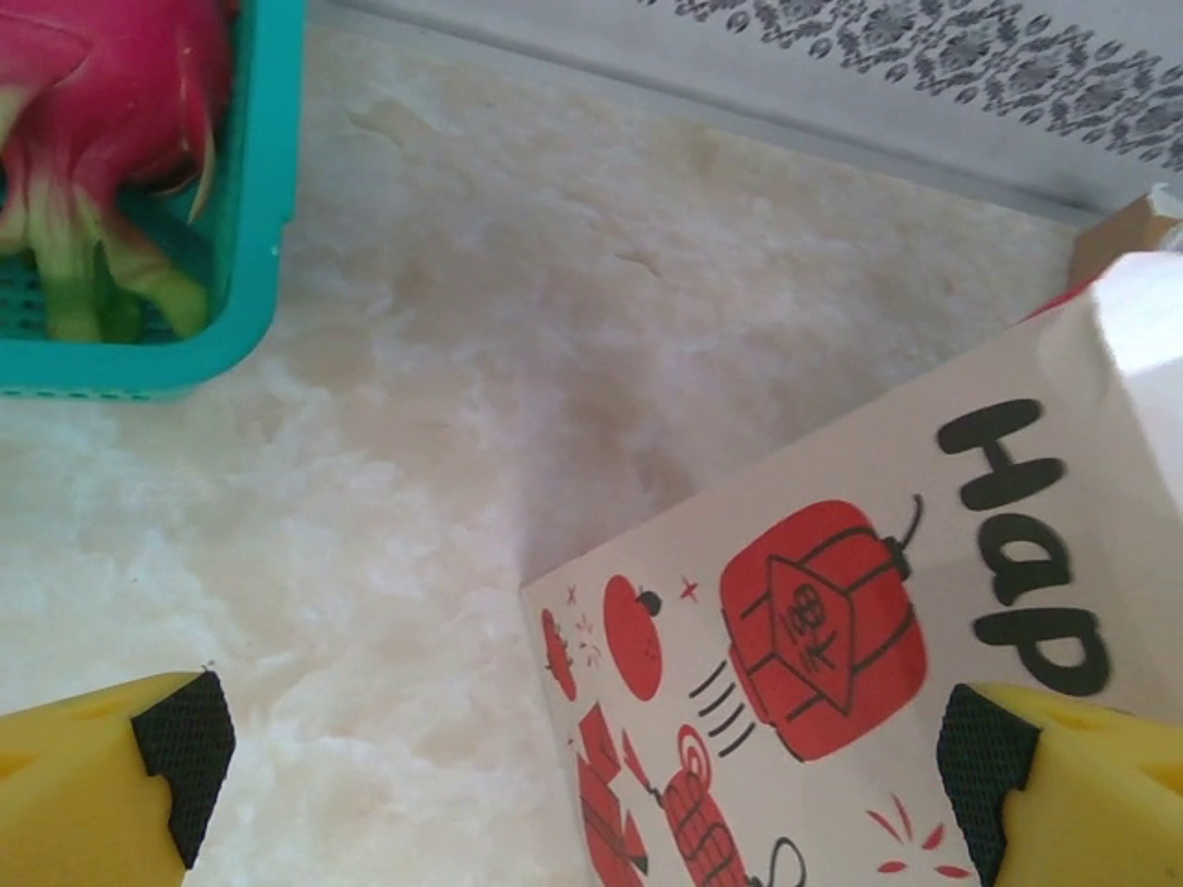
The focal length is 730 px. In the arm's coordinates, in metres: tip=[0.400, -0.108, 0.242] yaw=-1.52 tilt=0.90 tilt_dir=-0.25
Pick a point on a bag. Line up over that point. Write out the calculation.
Bag: at (832, 647)
Going straight down, the gripper lands at: (385, 737)
Offset right in the image ≈ 0.061 m
Offset up in the image ≈ 0.015 m
Image right, in the arm's axes = (cos(yaw), sin(yaw)) = (cos(-1.52), sin(-1.52)) = (0.051, -0.999)
Image up, in the arm's axes = (-sin(yaw), cos(yaw)) = (0.999, 0.051)
Move = offset right × image right + offset up × image up = 0.061 × (0.051, -0.999) + 0.015 × (0.999, 0.051) = (0.018, -0.060) m
New position = tip + move = (0.400, -0.108) + (0.018, -0.060) = (0.418, -0.168) m
Distance to move = √(0.018² + (-0.060)²) = 0.063 m
Already lined up (within 0.02 m)? 0.063 ≥ 0.02, so no
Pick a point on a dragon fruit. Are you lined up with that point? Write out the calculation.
Dragon fruit: at (111, 111)
Going straight down, the gripper lands at: (385, 737)
Offset right in the image ≈ -0.130 m
Offset up in the image ≈ 0.209 m
Image right, in the arm's axes = (cos(yaw), sin(yaw)) = (cos(-1.52), sin(-1.52)) = (0.051, -0.999)
Image up, in the arm's axes = (-sin(yaw), cos(yaw)) = (0.999, 0.051)
Move = offset right × image right + offset up × image up = -0.130 × (0.051, -0.999) + 0.209 × (0.999, 0.051) = (0.202, 0.141) m
New position = tip + move = (0.400, -0.108) + (0.202, 0.141) = (0.602, 0.033) m
Distance to move = √(0.202² + 0.141²) = 0.246 m
Lined up (within 0.02 m)? 0.246 ≥ 0.02, so no
